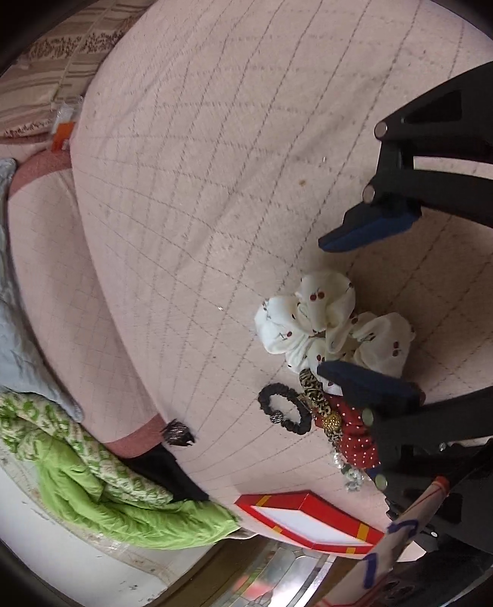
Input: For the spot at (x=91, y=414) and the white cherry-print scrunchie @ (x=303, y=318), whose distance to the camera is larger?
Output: The spot at (x=91, y=414) is more distant.
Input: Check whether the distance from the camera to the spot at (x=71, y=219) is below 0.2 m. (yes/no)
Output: No.
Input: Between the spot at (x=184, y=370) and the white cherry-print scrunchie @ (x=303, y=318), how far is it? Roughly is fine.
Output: 0.21 m
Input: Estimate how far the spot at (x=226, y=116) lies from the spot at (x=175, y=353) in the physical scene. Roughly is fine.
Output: The distance is about 0.27 m.
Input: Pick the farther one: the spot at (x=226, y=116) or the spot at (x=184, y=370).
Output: It would be the spot at (x=184, y=370).
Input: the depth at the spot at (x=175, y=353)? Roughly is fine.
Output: Its depth is about 0.28 m.
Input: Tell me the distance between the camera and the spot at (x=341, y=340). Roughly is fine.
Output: Around 0.13 m.
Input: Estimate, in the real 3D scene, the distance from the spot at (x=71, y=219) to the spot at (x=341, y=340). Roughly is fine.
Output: Straight line: 0.54 m.
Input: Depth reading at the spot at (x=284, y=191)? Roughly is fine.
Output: 0.14 m.
